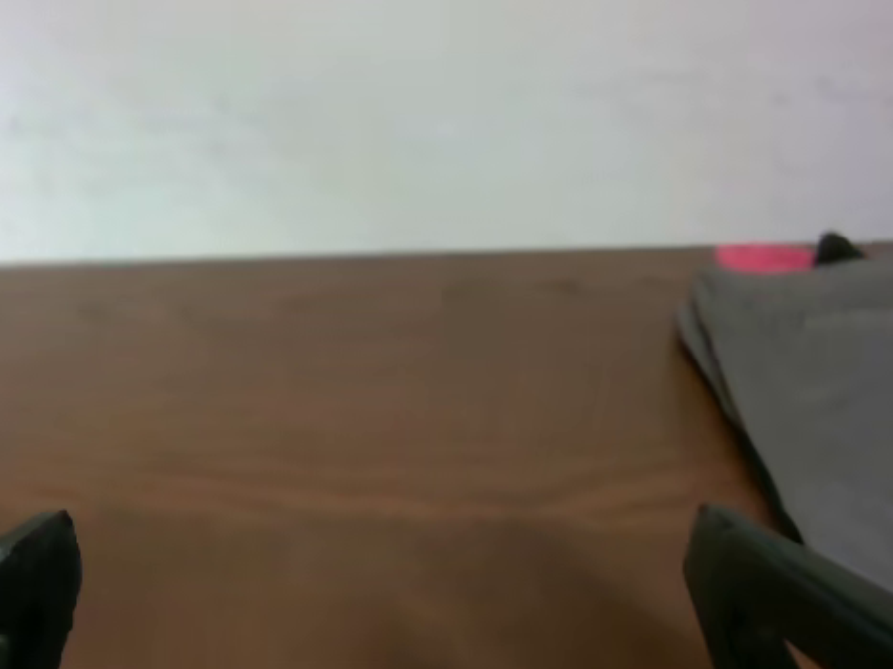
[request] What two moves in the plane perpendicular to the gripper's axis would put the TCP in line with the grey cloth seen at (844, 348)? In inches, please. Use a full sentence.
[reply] The gripper should go 10.6 inches to the right and 3.4 inches down.
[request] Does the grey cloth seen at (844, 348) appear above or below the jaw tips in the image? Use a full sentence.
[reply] In the image, the grey cloth seen at (844, 348) is above the jaw tips.
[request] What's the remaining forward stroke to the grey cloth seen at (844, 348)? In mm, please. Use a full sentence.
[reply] Projected onto the approach axis, the distance from the fingertips to the grey cloth seen at (844, 348) comes to 252 millimetres.
